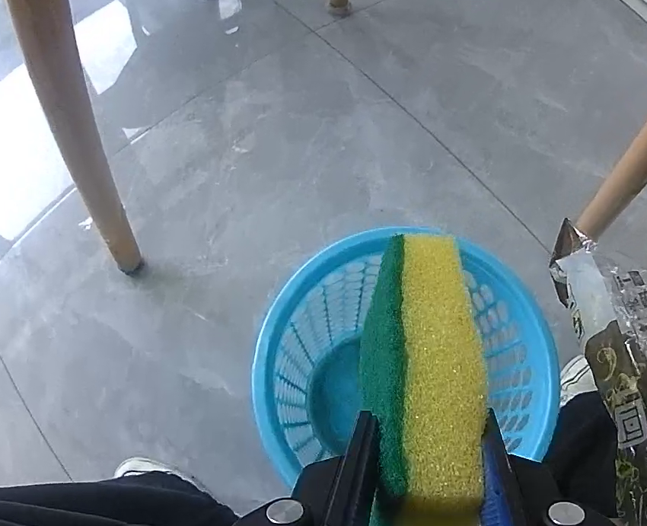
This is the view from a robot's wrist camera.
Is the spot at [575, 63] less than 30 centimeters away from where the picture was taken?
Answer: No.
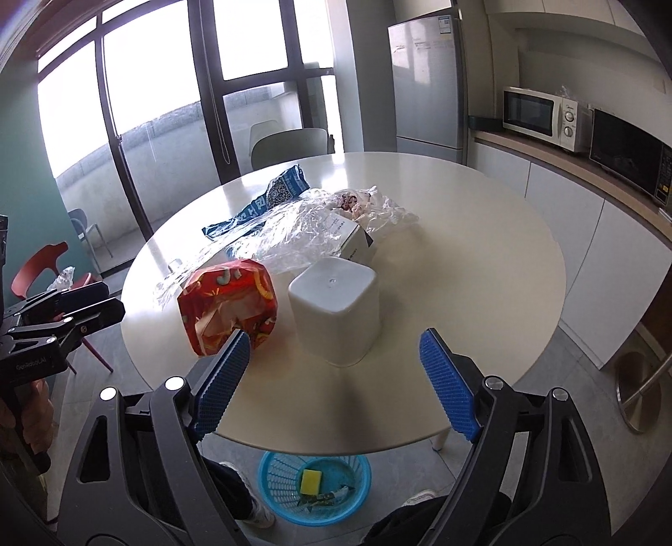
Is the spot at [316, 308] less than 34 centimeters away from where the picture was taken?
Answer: Yes.
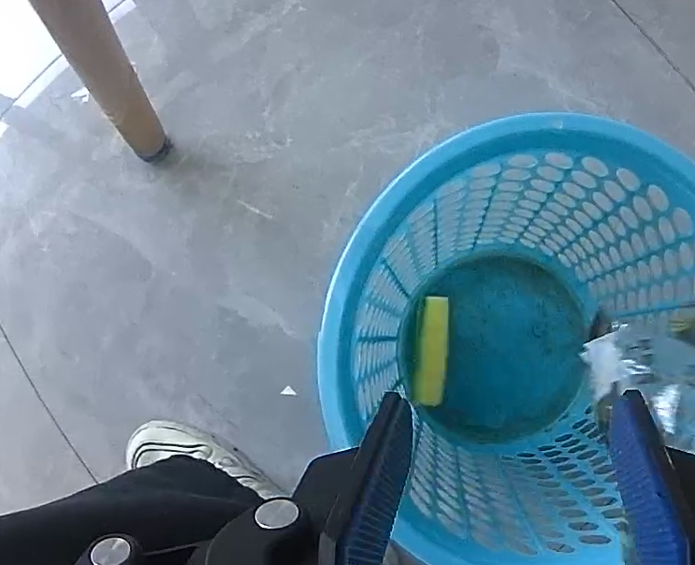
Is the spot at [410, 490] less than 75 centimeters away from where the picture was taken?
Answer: Yes.
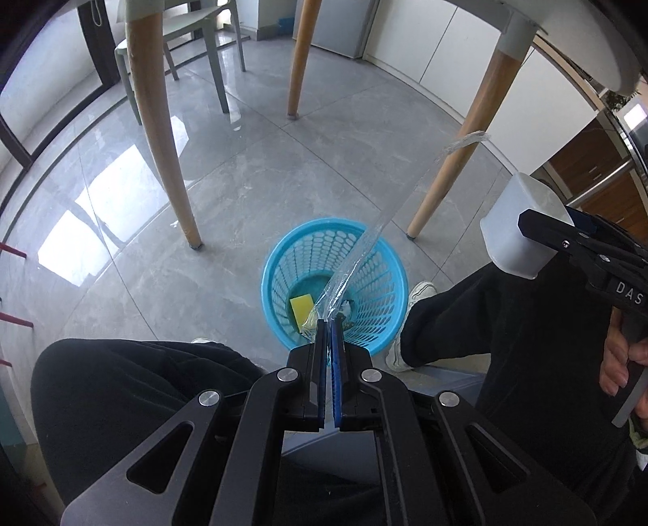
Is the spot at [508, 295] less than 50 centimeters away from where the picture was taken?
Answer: Yes.
